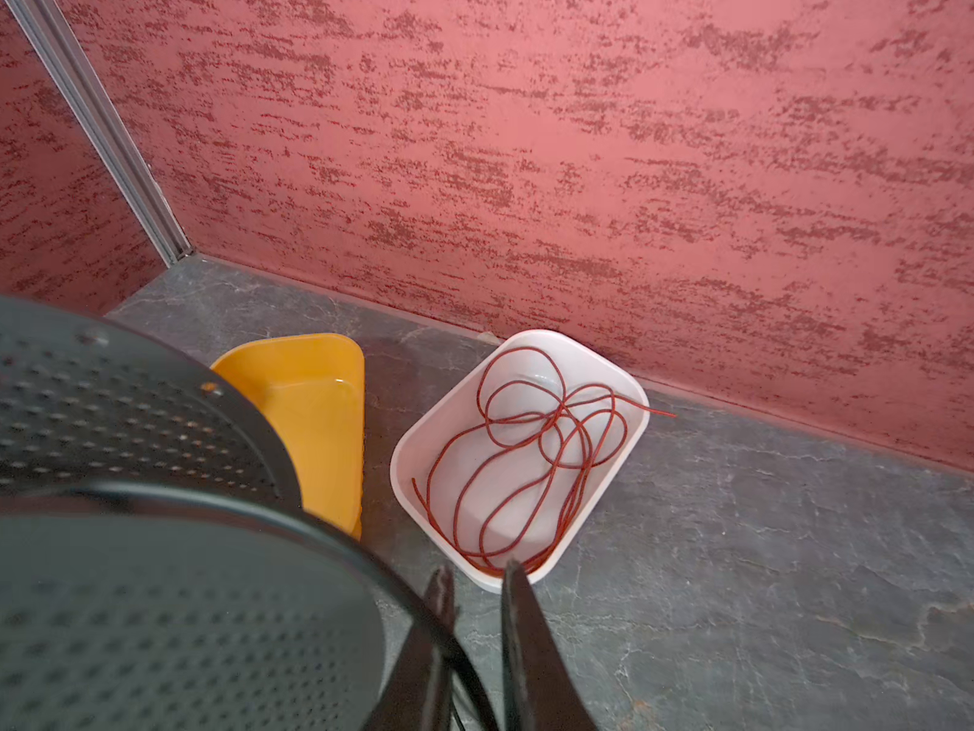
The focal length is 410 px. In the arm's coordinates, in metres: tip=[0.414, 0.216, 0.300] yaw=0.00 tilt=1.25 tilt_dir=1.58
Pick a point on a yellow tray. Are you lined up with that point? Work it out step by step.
Yellow tray: at (302, 376)
Spot straight below the gripper: (477, 728)
Error right in the picture ≈ -0.204 m
Error up in the picture ≈ 0.302 m
Picture right, in the arm's axes = (cos(yaw), sin(yaw)) = (cos(0.00), sin(0.00)) = (1.000, 0.000)
Picture up, in the arm's axes = (-sin(yaw), cos(yaw)) = (0.000, 1.000)
Move = error right × picture right + error up × picture up = -0.204 × (1.000, 0.000) + 0.302 × (0.000, 1.000) = (-0.204, 0.302) m
Target = tip + move = (0.414, 0.216) + (-0.204, 0.302) = (0.210, 0.518) m
Length of the move = √((-0.204)² + 0.302²) = 0.364 m
Lined up (within 0.02 m)? 0.364 ≥ 0.02, so no
